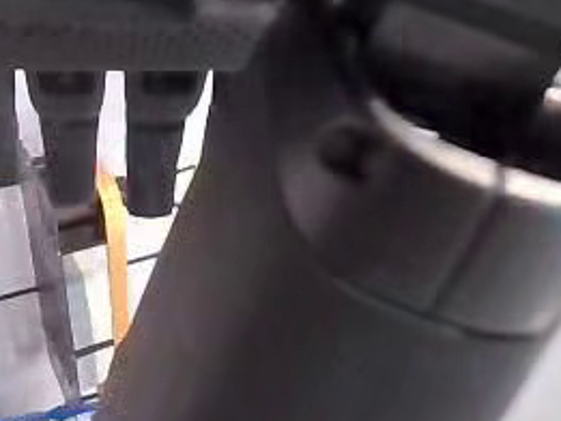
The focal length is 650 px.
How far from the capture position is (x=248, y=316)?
6.0 cm

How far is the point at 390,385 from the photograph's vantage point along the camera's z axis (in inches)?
2.35

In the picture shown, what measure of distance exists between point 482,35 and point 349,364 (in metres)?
0.03

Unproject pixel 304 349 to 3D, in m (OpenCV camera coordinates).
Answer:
(0.002, 0.012, 0.059)

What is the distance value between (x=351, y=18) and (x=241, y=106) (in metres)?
0.01

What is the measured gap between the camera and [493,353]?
0.06 meters

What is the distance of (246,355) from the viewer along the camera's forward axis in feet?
0.20

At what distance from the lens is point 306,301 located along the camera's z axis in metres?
0.06

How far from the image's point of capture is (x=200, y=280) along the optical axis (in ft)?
0.21

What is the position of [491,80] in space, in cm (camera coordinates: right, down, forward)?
(1.6, -1.0, 5.8)

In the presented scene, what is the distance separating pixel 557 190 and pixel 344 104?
1.6 centimetres

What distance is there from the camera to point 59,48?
0.07 meters

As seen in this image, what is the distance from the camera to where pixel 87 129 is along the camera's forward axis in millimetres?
144

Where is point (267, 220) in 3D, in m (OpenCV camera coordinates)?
(-0.001, 0.001, 0.057)

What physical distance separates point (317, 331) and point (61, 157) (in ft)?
0.36

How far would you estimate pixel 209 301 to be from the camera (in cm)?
6.2
